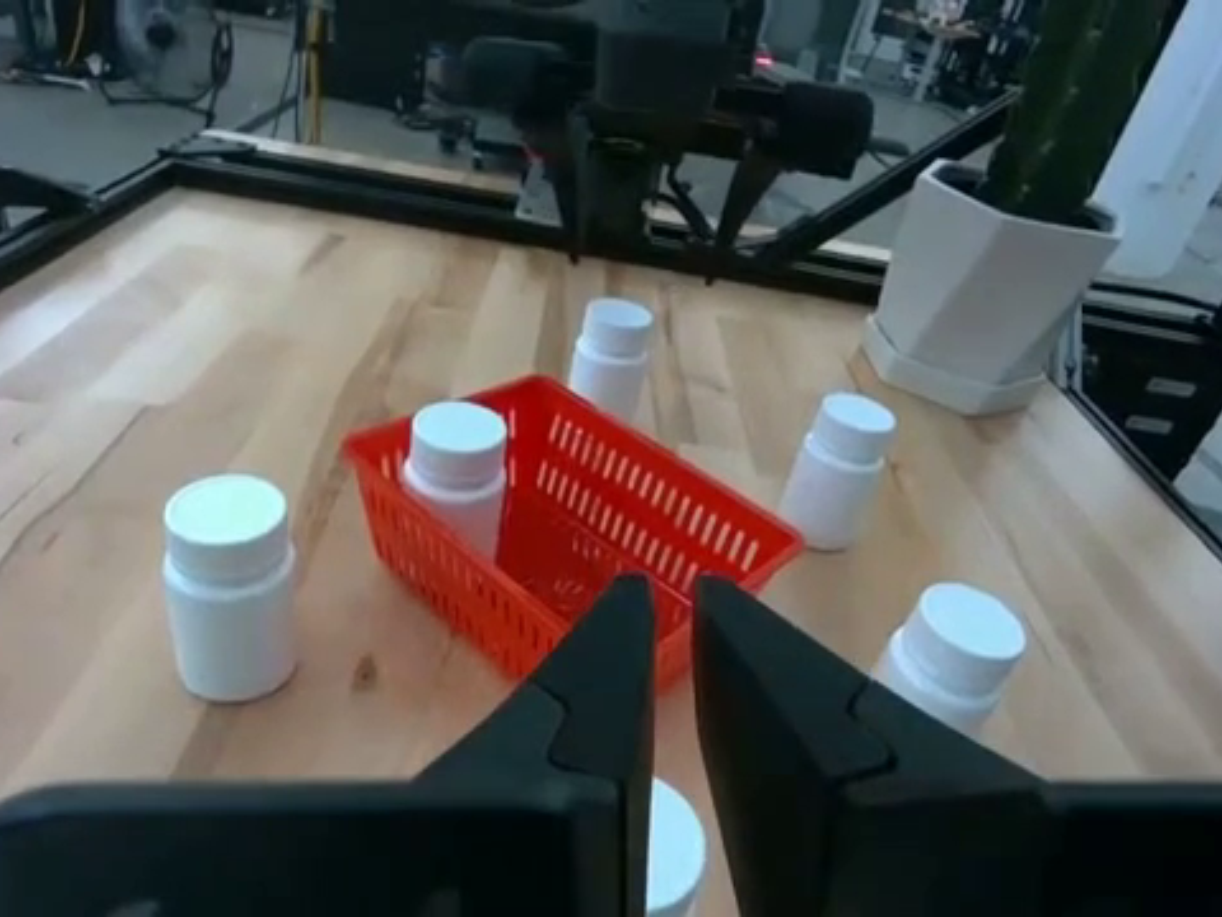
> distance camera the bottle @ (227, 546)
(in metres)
Roughly 0.243 metres.
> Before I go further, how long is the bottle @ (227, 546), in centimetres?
Around 7.7 centimetres, longest side.
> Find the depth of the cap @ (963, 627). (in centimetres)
Estimated at 27.1 centimetres.
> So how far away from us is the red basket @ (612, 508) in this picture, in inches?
Close to 14.8 inches.
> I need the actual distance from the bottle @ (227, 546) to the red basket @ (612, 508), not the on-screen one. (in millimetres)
Roughly 176 millimetres.
